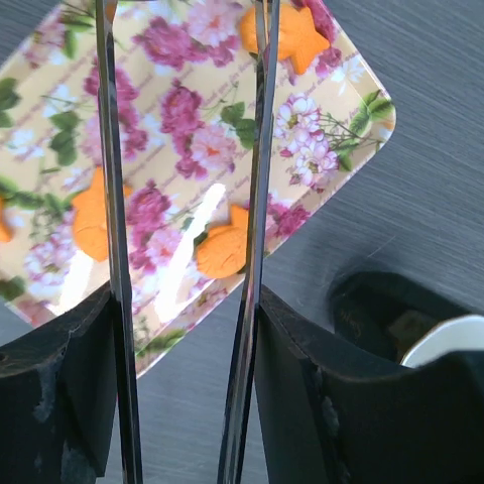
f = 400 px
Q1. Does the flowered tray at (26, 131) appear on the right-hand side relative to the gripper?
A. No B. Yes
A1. A

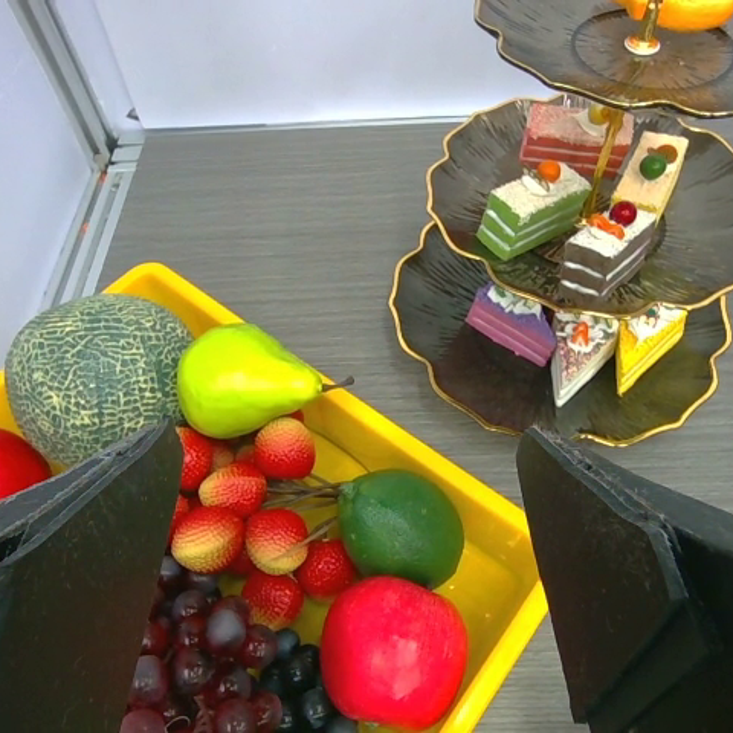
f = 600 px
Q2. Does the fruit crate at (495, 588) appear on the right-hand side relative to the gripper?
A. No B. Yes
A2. B

